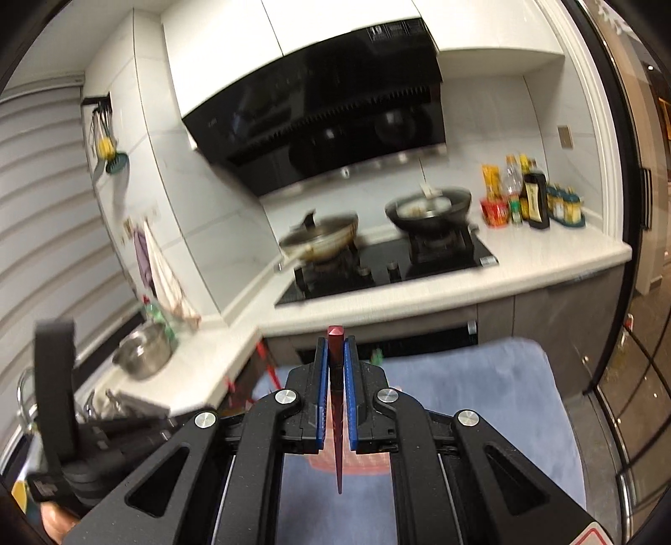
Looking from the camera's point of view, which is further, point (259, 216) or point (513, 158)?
point (259, 216)

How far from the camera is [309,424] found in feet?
0.233

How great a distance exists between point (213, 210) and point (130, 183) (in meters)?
0.367

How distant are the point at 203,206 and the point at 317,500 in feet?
3.097

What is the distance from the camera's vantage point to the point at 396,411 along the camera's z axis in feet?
0.236

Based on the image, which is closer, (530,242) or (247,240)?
(530,242)

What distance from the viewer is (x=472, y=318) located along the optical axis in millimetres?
662

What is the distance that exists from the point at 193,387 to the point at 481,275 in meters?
0.853

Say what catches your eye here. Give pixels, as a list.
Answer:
- dark red chopstick [336,402]

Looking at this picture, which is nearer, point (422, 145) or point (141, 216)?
point (141, 216)

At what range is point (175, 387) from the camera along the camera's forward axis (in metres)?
0.609

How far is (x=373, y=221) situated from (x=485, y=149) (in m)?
0.633

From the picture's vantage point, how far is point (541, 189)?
0.671 m

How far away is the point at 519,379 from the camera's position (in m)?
0.380

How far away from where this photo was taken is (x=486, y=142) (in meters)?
0.886

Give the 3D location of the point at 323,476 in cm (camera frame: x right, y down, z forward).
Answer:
(-2.3, 33.4, 35.6)

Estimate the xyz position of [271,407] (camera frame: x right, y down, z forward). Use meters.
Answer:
(-0.020, 0.039, 0.073)

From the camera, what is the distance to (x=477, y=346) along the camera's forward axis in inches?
27.63
